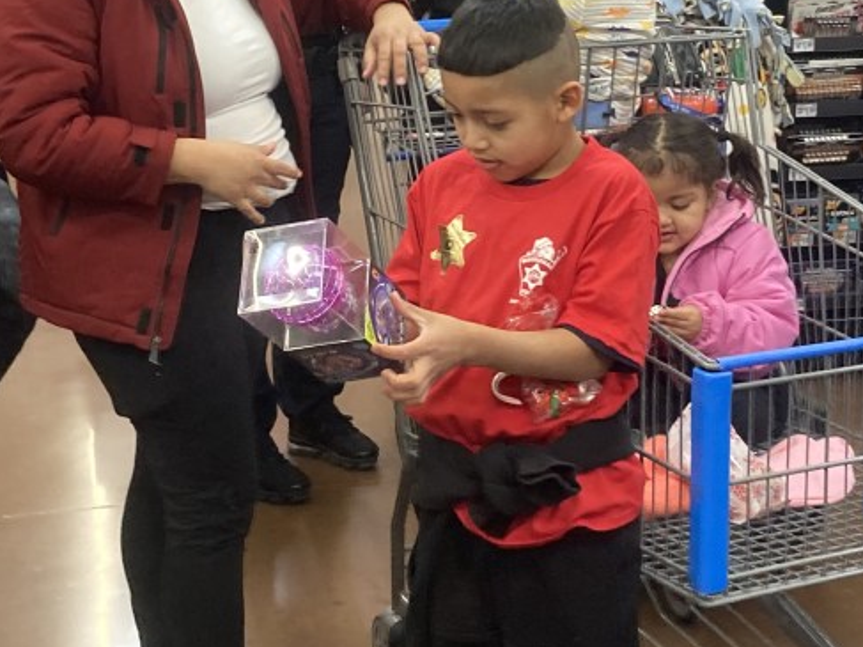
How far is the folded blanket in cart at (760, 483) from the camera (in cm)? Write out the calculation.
Edges: (645, 478), (855, 478)
True size ~ 31.7 cm
Size in the image = 855 - 645 = 210 px
Focal length ~ 1430 px
Depth = focal length * true size / size in the image = 1430 * 31.7 / 210 = 215.9 cm
